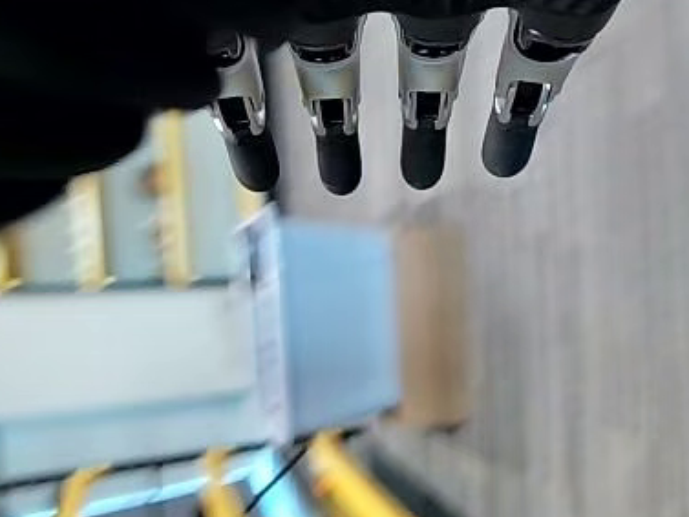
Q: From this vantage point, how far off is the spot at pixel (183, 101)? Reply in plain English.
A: 82 millimetres from the camera.
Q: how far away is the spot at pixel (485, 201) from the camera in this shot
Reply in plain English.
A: 1034 millimetres, roughly.
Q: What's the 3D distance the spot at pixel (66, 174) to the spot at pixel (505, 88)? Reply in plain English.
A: About 92 millimetres.
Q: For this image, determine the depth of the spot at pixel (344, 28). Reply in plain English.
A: 110 millimetres.
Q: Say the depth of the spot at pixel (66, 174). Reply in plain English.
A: Estimated at 83 millimetres.
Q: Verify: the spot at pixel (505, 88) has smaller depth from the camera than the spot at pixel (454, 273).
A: yep
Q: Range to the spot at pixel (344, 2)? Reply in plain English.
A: Depth: 73 millimetres.
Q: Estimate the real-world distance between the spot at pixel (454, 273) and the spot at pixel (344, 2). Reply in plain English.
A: About 1101 millimetres, straight-line.
